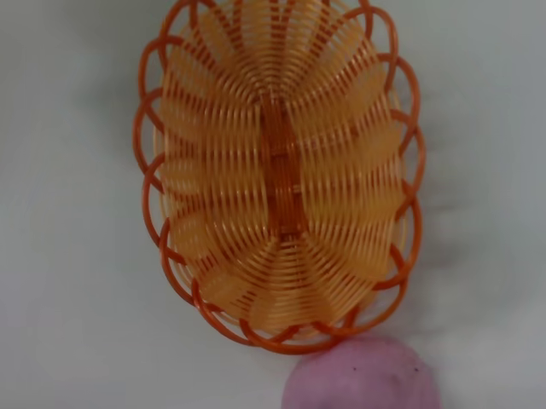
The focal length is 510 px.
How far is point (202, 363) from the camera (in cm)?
24.0
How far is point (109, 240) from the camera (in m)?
0.26
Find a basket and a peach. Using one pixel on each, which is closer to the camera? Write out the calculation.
Basket: pixel (277, 170), depth ≈ 25.5 cm
Peach: pixel (363, 375), depth ≈ 19.3 cm
Depths: 19.3 < 25.5
Answer: peach
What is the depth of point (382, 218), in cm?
22.7
